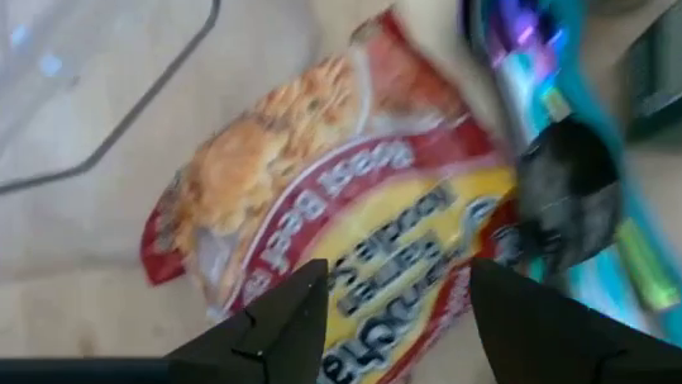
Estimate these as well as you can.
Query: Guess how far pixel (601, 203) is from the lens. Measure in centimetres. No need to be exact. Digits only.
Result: 14
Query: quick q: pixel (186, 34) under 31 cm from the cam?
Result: Yes.
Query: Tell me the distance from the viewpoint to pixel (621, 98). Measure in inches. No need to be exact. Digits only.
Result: 7
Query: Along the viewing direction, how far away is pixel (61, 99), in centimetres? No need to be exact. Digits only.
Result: 20
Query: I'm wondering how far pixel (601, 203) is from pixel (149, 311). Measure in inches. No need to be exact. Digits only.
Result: 7
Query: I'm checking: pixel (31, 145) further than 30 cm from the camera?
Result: No.
